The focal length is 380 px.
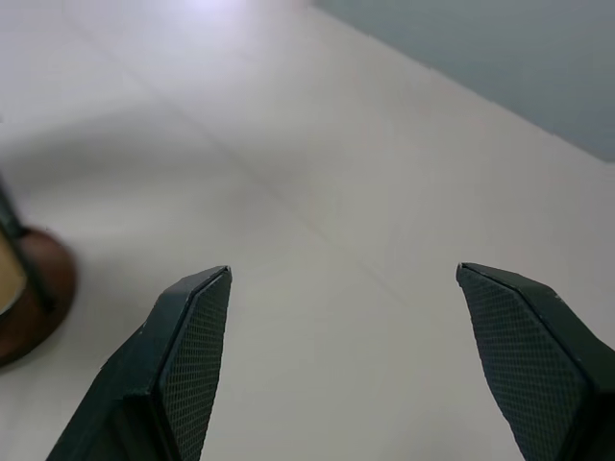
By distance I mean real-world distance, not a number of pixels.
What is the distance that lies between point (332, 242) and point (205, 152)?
15.0 centimetres

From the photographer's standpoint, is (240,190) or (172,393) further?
(240,190)

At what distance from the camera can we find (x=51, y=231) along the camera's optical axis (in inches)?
10.59

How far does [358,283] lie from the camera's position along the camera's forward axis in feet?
0.967

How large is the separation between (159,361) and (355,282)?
0.243 meters

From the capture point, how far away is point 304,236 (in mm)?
317

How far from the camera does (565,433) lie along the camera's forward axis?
0.202 feet

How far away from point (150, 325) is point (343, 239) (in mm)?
262

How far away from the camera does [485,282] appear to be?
0.088m

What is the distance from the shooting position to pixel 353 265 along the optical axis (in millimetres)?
307

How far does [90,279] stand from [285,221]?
0.500 ft

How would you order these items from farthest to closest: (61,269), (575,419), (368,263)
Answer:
(368,263), (61,269), (575,419)

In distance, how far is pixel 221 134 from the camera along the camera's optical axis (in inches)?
15.07

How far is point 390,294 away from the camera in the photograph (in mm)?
291

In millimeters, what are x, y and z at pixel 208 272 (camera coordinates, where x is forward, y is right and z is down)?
(95, -24, 11)

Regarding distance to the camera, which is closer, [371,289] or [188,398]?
[188,398]

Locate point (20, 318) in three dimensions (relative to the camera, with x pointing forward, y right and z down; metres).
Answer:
(0.211, -0.161, 0.051)

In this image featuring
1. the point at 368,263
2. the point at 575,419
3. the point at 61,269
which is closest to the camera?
the point at 575,419

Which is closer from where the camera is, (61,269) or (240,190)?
(61,269)

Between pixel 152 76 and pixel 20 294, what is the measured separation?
12.30 inches

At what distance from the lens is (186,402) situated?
2.64 inches

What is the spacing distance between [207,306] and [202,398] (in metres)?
0.018

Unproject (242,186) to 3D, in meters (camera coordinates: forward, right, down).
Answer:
(0.340, -0.055, -0.038)
